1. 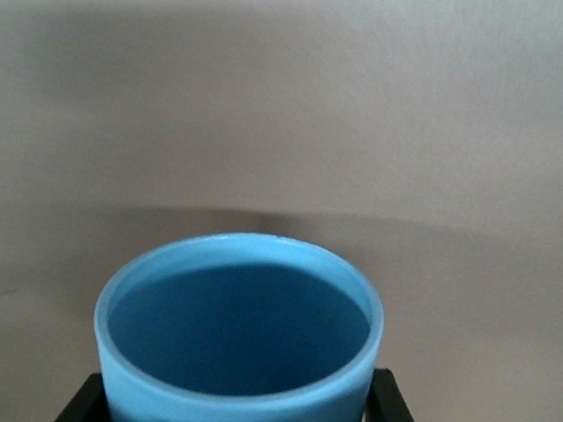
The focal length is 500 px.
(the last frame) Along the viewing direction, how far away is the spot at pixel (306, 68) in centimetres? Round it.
17 cm
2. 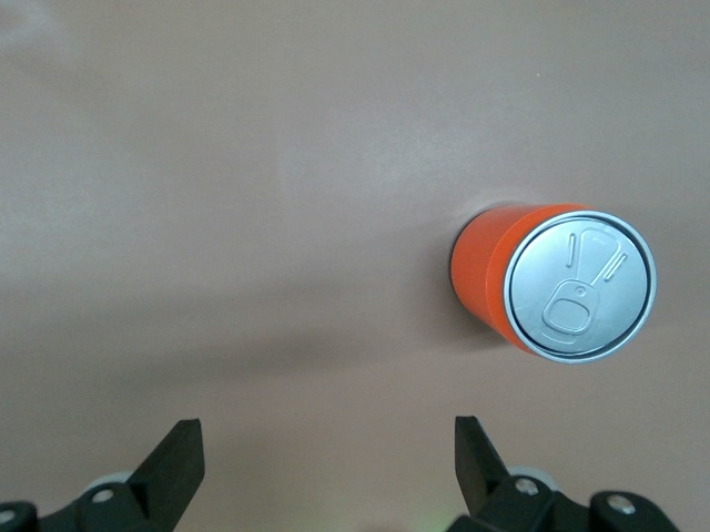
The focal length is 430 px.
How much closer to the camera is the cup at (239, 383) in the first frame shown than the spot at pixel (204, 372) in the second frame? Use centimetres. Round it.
48 cm
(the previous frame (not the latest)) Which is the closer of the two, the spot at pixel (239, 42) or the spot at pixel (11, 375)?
The spot at pixel (239, 42)
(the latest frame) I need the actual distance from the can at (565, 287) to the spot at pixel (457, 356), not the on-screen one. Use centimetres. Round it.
26 cm
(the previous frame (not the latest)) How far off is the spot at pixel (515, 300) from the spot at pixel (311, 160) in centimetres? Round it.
11 cm
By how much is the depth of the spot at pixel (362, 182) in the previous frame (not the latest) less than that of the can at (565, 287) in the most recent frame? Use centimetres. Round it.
26 cm
